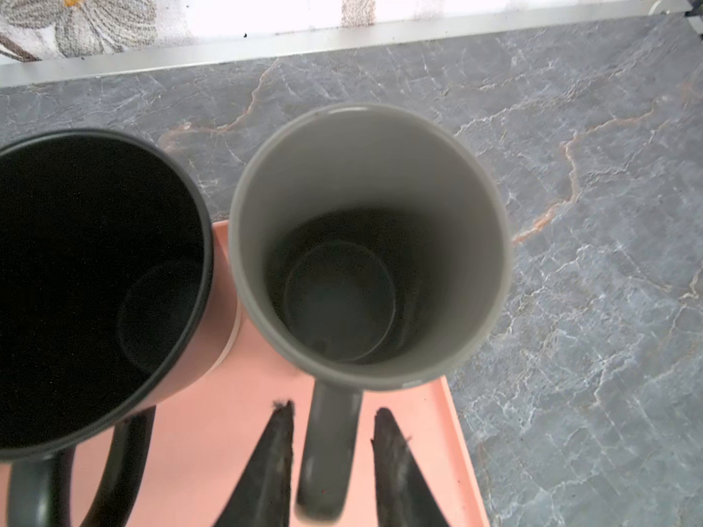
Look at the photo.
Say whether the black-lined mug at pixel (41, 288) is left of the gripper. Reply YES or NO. YES
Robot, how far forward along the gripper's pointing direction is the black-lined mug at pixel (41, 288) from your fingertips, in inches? 1.8
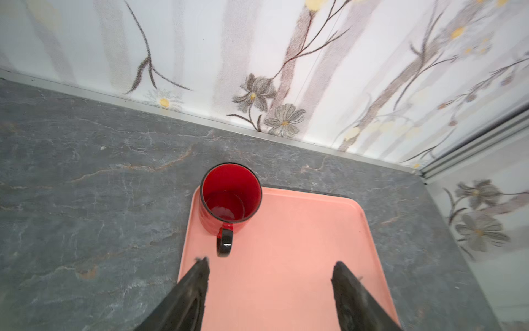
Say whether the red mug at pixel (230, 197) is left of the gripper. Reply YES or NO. YES
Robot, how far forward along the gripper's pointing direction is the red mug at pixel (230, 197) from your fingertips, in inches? 8.5
